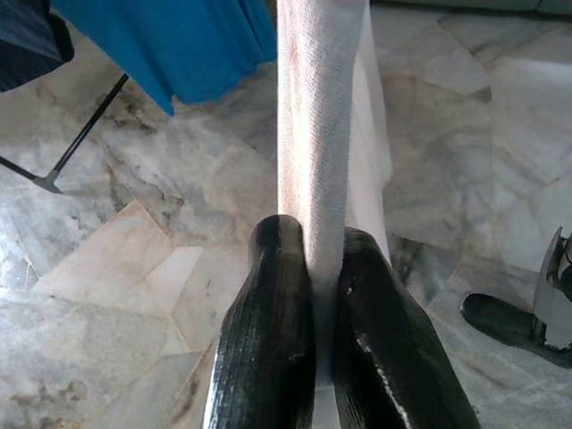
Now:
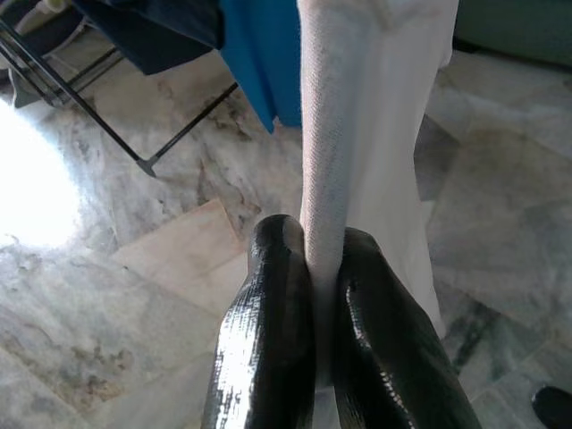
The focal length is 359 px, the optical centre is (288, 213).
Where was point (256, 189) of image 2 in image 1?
[174, 181]
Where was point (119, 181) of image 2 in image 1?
[19, 207]
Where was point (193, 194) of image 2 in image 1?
[108, 201]
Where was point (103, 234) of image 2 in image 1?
[16, 268]
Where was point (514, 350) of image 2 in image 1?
[440, 272]
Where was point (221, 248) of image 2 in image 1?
[151, 249]
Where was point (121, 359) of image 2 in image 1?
[72, 391]
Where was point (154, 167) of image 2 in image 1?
[56, 183]
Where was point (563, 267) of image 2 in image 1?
[466, 189]
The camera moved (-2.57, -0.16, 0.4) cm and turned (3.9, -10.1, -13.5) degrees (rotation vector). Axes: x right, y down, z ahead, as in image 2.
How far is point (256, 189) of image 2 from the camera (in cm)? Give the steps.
In image 1: (174, 181)
Lens distortion: small
Corrected for the turn = (174, 181) rotated by (-3.9, 10.1, 13.5) degrees = (248, 189)
Shift in x = 248 - 256 = -8 px, too small to triangulate
Depth ≈ 99.9 cm
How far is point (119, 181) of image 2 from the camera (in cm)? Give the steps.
In image 1: (19, 207)
Lens distortion: small
Corrected for the turn = (19, 207) rotated by (-3.9, 10.1, 13.5) degrees = (112, 182)
Shift in x = 112 - 119 = -7 px, too small to triangulate
Depth ≈ 114.9 cm
